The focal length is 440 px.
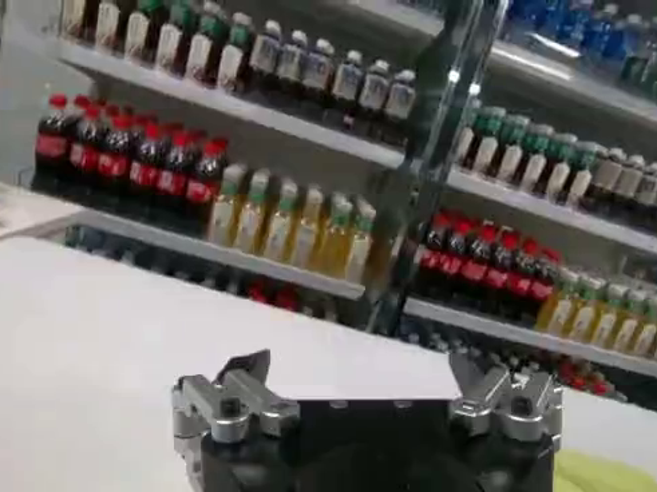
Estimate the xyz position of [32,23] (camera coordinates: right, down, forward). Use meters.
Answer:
(-0.701, -0.528, 1.059)

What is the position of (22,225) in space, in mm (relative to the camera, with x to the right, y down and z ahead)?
(-450, -30, 652)

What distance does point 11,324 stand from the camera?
0.40 metres

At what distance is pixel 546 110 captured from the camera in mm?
1335

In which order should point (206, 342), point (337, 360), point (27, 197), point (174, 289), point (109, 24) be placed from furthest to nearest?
point (109, 24), point (27, 197), point (174, 289), point (337, 360), point (206, 342)

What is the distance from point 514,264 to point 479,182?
260 millimetres

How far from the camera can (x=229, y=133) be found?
4.367 ft

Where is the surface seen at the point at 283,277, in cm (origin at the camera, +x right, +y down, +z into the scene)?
(-11.3, 7.9, 111.6)

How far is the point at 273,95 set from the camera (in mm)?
1102

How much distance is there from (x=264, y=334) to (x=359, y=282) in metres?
0.64

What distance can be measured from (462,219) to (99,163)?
3.045 ft

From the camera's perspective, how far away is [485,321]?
1186mm

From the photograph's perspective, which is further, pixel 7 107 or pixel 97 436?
pixel 7 107

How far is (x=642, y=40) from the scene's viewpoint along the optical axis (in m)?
1.22

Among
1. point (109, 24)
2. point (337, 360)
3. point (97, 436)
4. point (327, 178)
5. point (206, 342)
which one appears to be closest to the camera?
point (97, 436)

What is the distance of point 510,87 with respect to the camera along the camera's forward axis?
48.89 inches

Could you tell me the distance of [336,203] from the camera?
114.4 cm

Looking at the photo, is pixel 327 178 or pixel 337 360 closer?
pixel 337 360

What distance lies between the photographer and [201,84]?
3.490 ft

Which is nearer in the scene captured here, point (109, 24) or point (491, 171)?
point (109, 24)

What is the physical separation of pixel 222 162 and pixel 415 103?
0.52 m

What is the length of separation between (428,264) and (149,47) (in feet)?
2.87

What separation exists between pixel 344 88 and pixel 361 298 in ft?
1.75
